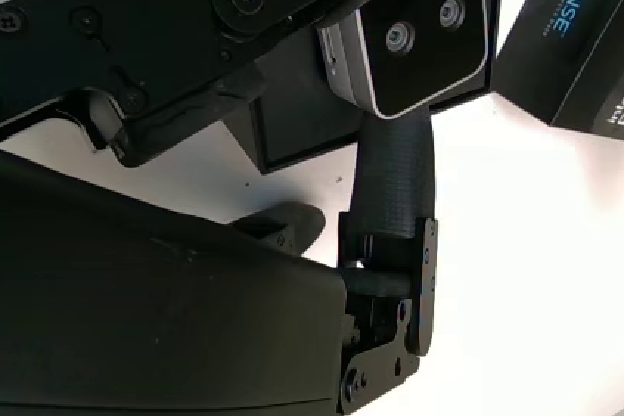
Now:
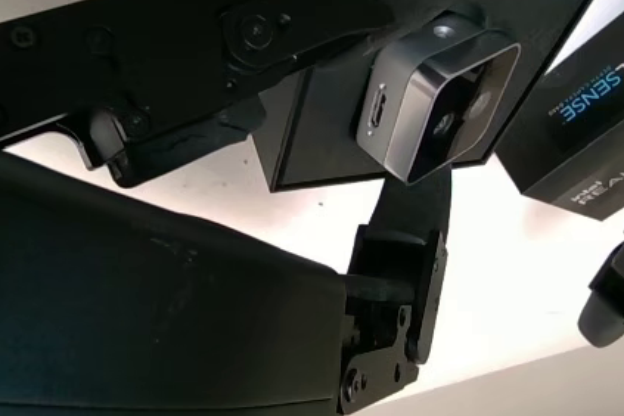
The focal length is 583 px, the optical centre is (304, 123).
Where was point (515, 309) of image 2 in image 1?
[620, 305]
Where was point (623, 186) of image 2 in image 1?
out of view
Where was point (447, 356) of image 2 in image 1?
[570, 388]
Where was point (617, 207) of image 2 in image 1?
out of view
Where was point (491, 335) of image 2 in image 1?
[609, 348]
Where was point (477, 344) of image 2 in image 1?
[597, 364]
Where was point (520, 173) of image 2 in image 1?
[539, 105]
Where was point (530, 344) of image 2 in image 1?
out of view
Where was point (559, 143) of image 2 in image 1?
[566, 57]
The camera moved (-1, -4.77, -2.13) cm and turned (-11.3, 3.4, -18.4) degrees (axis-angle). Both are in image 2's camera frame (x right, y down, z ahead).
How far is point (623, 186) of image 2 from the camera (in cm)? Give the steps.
In image 1: out of view, so can't triangulate
Depth by eye ≈ 28.5 cm
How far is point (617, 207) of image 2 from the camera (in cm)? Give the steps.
In image 1: out of view, so can't triangulate
Depth by eye ≈ 30.4 cm
